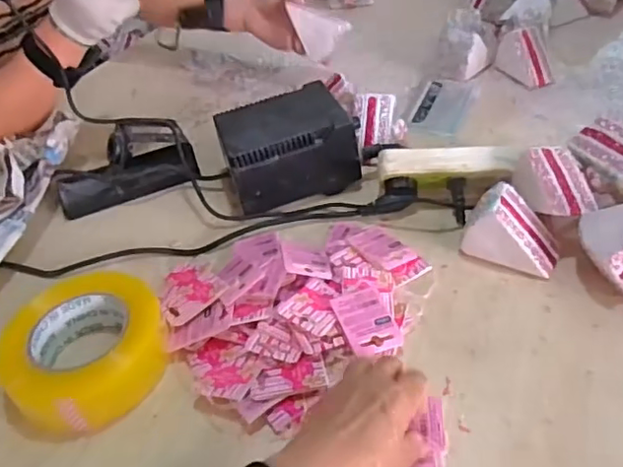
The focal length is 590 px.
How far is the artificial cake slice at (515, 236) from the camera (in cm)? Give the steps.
Edges: (464, 226), (558, 257)
Actual size: about 9.3 cm
Size in the image = sqrt((558 - 464)^2 + (257 - 226)^2) = 99 px
Distance = focal length * actual size / size in the image = 590 * 9.3 / 99 = 55.4 cm
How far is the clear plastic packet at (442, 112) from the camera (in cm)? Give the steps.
Edges: (413, 102), (468, 113)
Actual size: about 7.5 cm
Size in the image = sqrt((468 - 413)^2 + (113 - 102)^2) = 56 px
Distance = focal length * actual size / size in the image = 590 * 7.5 / 56 = 79.0 cm
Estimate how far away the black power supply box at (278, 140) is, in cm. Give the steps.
Edges: (226, 164), (356, 129)
Actual size: about 15.2 cm
Size in the image = sqrt((356 - 226)^2 + (164 - 129)^2) = 135 px
Distance = focal length * actual size / size in the image = 590 * 15.2 / 135 = 66.4 cm
